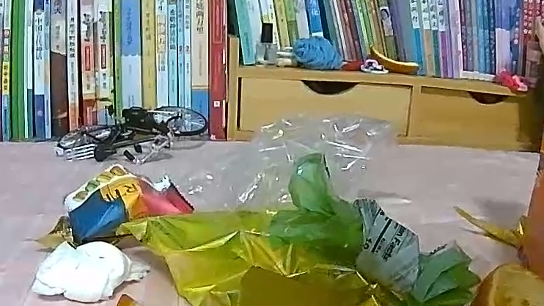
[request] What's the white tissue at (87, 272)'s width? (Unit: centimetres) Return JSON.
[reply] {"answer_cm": 3.4}
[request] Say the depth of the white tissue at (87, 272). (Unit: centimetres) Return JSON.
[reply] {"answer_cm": 29.2}
